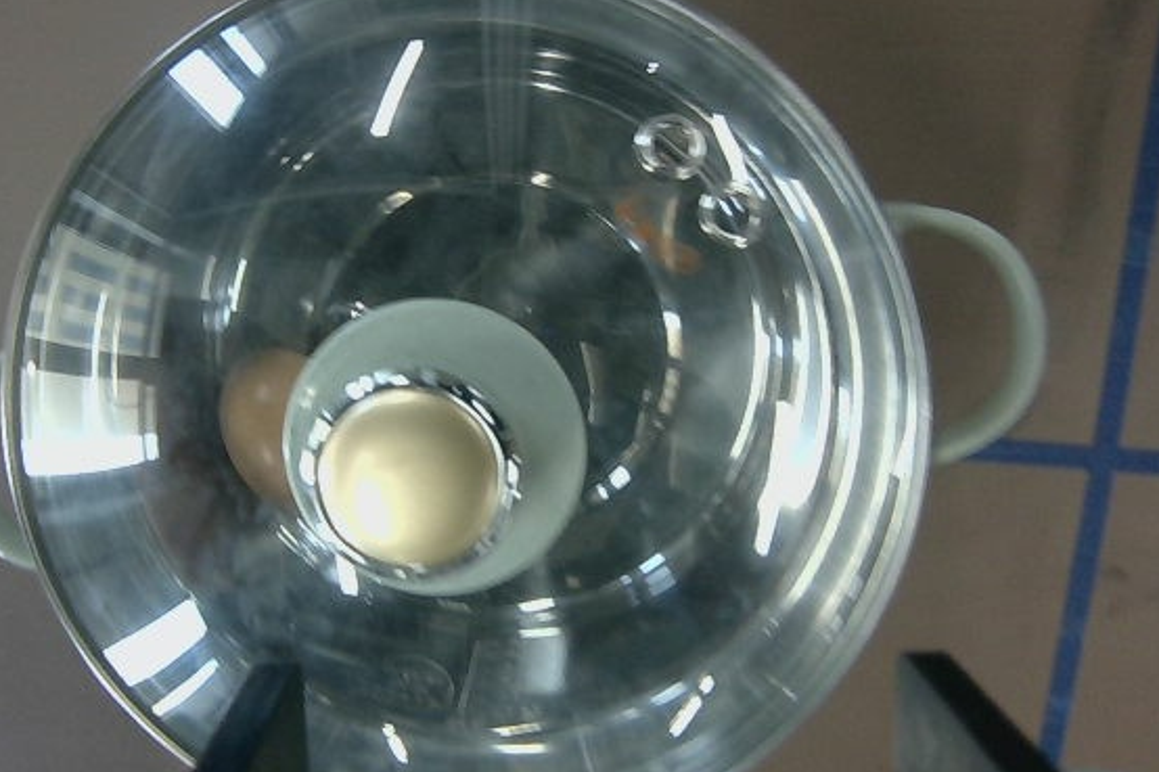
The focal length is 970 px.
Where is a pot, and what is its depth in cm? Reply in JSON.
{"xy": [461, 365], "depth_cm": 21.0}
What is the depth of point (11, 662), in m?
0.429
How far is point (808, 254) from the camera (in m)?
0.258
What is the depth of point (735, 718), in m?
0.263
